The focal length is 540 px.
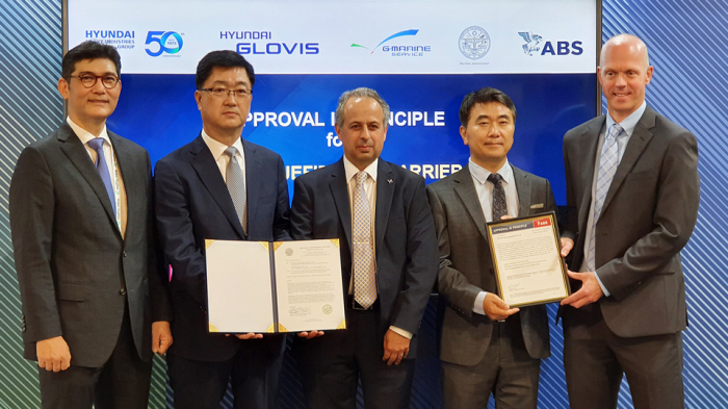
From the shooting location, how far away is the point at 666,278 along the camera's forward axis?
8.42 feet

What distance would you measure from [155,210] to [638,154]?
2311 millimetres

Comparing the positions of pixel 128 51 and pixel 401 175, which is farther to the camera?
pixel 128 51

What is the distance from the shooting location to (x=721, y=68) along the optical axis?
3.62m

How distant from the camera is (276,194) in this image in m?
2.75

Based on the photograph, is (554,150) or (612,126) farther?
(554,150)

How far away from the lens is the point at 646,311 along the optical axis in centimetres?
253

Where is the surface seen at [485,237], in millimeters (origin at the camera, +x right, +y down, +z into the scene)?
(610, 168, 2732)

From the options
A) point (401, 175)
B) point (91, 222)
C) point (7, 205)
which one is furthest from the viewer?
point (7, 205)

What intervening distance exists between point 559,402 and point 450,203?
1.78 metres

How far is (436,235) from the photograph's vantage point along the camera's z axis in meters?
2.80

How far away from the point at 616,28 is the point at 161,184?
3.05m

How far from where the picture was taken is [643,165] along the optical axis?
2584mm

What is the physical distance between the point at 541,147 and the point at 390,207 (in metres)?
1.41

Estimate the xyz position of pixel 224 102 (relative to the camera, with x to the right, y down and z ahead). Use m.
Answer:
(-0.68, -0.49, 2.63)

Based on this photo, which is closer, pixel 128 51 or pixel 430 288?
pixel 430 288

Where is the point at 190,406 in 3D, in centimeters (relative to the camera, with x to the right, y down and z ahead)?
(-79, 92, 247)

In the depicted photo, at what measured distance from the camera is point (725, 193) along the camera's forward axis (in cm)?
362

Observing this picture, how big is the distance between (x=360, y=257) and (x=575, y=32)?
2215 millimetres

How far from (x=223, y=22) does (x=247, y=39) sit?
0.62ft

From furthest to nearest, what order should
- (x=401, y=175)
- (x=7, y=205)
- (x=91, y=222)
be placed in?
(x=7, y=205), (x=401, y=175), (x=91, y=222)

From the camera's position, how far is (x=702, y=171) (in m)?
3.64

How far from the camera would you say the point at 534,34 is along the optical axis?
3.61 metres
